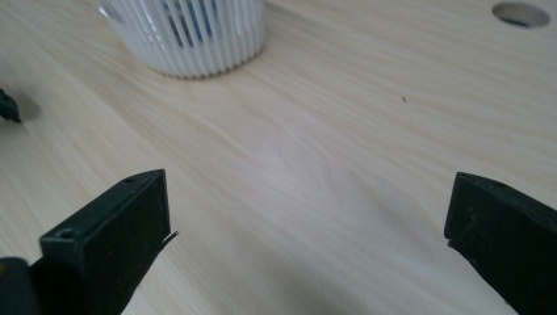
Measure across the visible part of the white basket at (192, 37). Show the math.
True size ≈ 11.9 cm
Edges: (121, 38), (263, 38)
Size in the image = 263 - 121 = 142 px
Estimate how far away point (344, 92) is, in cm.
22.9
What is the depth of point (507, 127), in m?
0.199
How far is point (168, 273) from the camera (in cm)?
15.6
